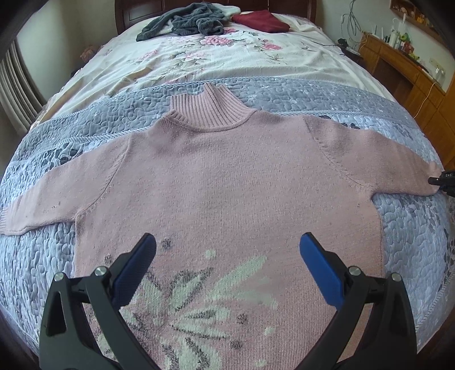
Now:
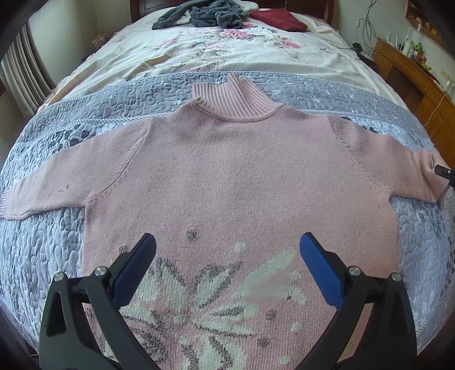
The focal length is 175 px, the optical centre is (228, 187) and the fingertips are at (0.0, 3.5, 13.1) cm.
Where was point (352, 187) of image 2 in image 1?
[328, 188]
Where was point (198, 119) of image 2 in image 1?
[173, 132]
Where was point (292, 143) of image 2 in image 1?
[265, 148]
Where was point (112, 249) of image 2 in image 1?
[99, 259]
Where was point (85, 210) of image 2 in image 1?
[75, 224]
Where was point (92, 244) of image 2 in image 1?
[82, 254]
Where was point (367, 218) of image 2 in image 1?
[346, 219]
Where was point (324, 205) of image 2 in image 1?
[297, 209]
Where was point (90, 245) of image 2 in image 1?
[80, 255]
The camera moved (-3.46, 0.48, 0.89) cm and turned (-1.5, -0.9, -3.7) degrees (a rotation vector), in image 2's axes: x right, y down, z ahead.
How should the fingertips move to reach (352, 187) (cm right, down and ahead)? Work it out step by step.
In image 1: (328, 188)
Lens distortion: too large to triangulate
Depth ≈ 20.5 cm
Right of the camera ≈ 17.8 cm
Down from the camera ≈ 0.1 cm
Offset = (right, down, depth) − fingertips = (17.8, 0.1, 20.5) − (0.0, 3.5, 13.1) = (17.8, -3.4, 7.4) cm
Would the fingertips close on that exact spot? no
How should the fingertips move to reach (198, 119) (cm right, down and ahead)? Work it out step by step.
In image 1: (173, 132)
Lens distortion: too large to triangulate
Depth ≈ 26.8 cm
Right of the camera ≈ -4.9 cm
Down from the camera ≈ -11.0 cm
Offset = (right, down, depth) − fingertips = (-4.9, -11.0, 26.8) − (0.0, 3.5, 13.1) = (-4.9, -14.5, 13.7) cm
Would the fingertips close on that exact spot? no
